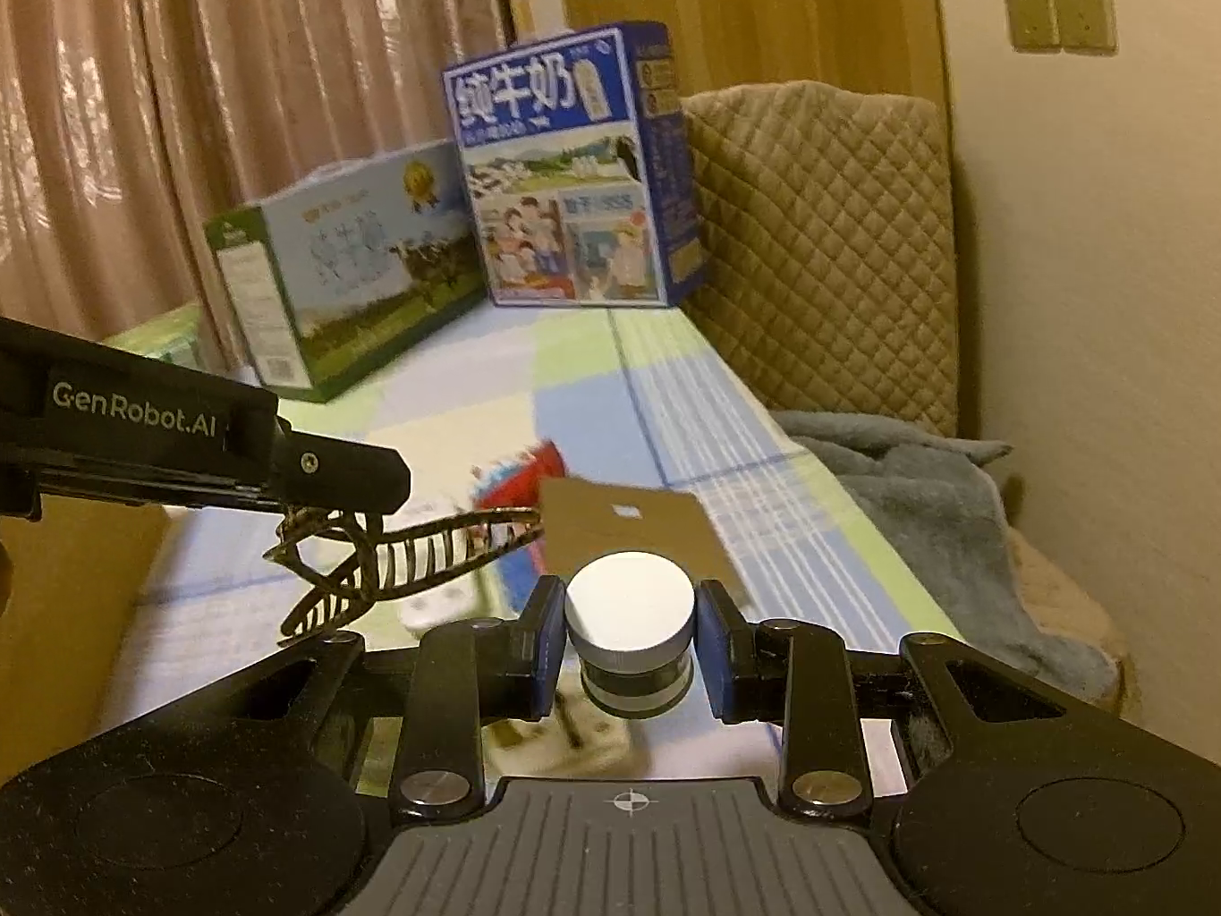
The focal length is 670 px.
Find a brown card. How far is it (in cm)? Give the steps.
Pixel: (589, 520)
Edges: (544, 524), (725, 549)
Span in pixels = √((725 - 544)² + (549 - 524)²) = 183 px
Physical span ≈ 8.8 cm
Depth = focal length · physical span / span in pixels = 670 · 8.8 / 183 = 32.2 cm
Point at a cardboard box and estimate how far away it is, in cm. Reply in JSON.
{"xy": [569, 128], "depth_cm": 58.7}
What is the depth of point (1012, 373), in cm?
81.6
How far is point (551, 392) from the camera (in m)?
0.53
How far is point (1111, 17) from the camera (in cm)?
44.6
